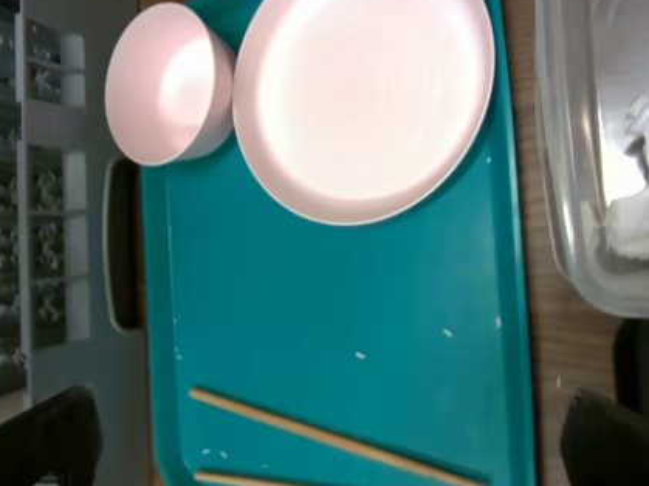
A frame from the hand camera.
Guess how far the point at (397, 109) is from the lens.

The point at (397, 109) sits about 32 centimeters away.

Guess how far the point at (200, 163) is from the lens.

The point at (200, 163) sits about 41 centimeters away.

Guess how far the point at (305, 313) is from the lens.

The point at (305, 313) sits about 37 centimeters away.

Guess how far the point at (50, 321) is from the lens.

The point at (50, 321) sits about 39 centimeters away.

